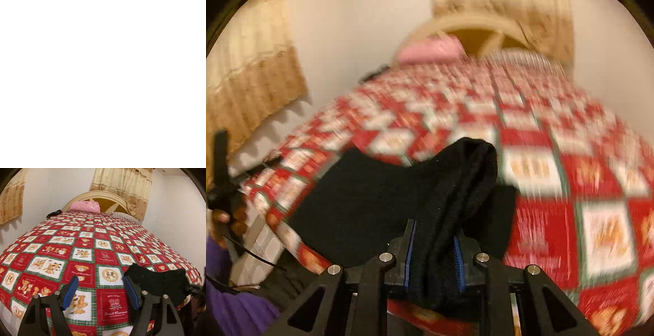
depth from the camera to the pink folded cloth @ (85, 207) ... 119.1 cm
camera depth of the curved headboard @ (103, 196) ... 136.8 cm
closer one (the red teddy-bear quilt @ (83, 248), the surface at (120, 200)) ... The red teddy-bear quilt @ (83, 248)
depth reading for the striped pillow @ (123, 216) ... 141.1 cm
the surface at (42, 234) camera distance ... 37.4 cm
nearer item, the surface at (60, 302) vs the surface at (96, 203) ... The surface at (60, 302)
